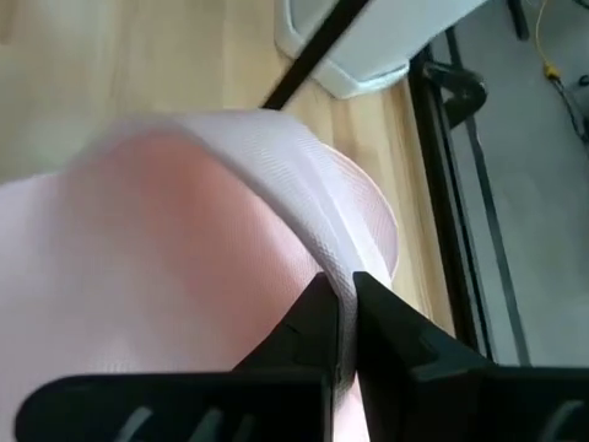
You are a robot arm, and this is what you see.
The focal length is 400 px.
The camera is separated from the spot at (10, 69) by 22 cm.
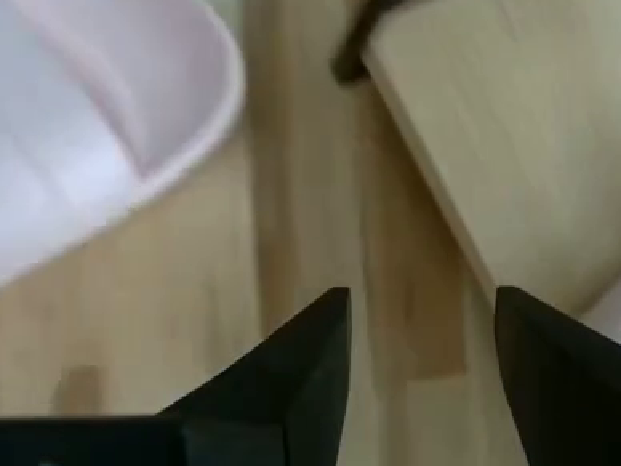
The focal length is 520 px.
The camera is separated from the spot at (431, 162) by 21 cm.
